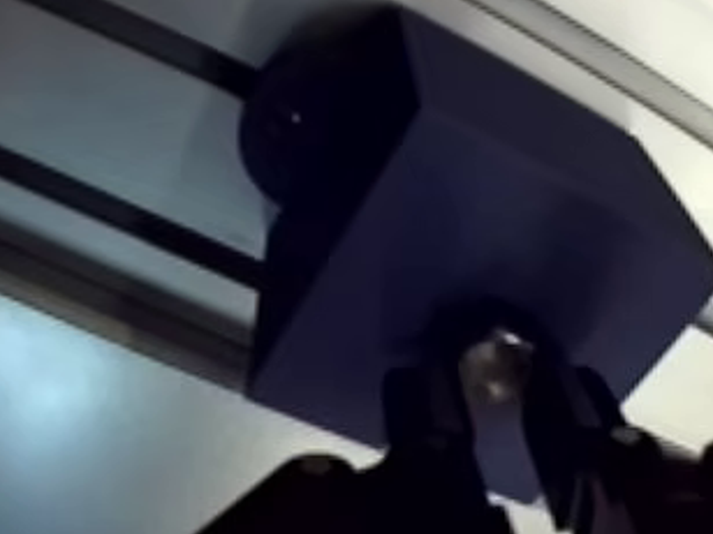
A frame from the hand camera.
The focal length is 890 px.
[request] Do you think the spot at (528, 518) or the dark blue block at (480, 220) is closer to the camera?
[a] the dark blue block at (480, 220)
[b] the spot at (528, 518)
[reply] a
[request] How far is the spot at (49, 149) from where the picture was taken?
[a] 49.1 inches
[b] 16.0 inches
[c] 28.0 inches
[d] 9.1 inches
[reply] d
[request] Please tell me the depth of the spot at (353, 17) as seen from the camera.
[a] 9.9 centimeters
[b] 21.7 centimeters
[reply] b
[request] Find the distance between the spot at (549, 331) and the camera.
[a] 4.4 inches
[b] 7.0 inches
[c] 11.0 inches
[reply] b
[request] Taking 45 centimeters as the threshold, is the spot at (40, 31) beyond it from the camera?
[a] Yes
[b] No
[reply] b
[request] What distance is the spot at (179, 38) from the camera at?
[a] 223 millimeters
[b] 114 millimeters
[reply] a
